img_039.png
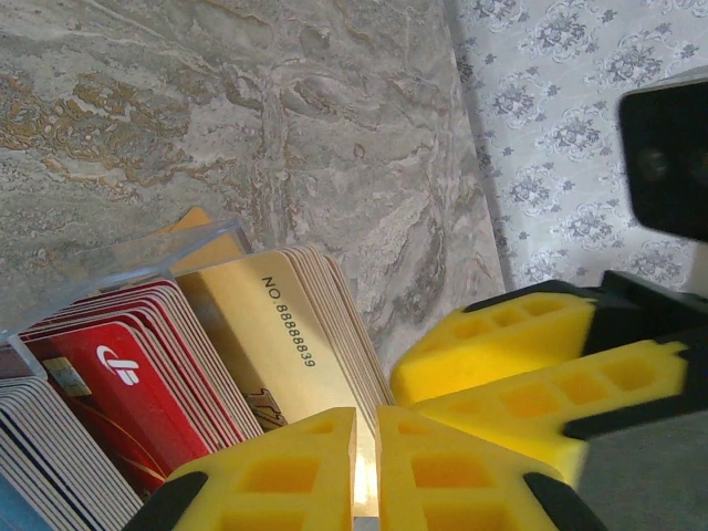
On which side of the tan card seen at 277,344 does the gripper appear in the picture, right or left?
Right.
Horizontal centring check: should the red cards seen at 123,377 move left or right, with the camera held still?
Right.
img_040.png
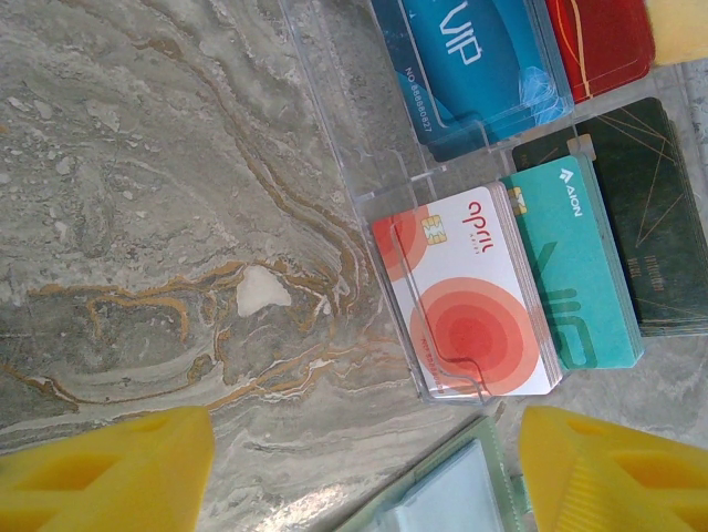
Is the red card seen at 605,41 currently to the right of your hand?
Yes.
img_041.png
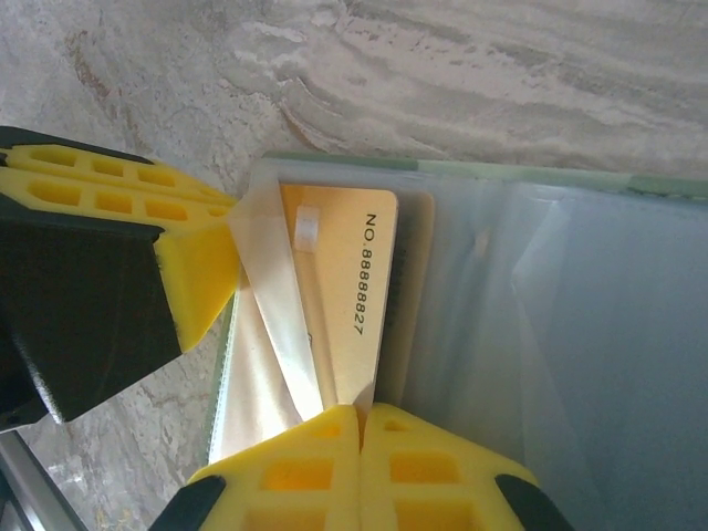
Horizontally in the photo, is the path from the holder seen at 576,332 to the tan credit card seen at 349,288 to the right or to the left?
Left.
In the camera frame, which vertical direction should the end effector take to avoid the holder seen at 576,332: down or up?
Down.
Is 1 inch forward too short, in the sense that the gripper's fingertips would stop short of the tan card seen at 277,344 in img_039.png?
No.
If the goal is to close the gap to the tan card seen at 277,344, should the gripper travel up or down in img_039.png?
Up.
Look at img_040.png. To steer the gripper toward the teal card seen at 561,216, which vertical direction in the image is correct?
Up.
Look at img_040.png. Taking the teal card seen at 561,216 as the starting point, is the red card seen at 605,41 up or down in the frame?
Up.
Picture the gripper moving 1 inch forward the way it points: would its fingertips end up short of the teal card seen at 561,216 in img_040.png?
Yes.
